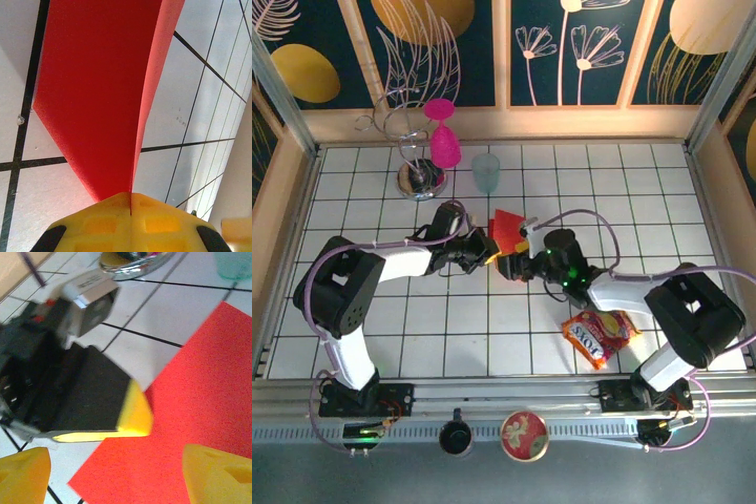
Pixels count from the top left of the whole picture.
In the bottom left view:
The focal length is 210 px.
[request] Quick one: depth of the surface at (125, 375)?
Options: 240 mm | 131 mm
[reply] 131 mm
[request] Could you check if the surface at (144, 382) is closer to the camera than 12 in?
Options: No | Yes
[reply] Yes
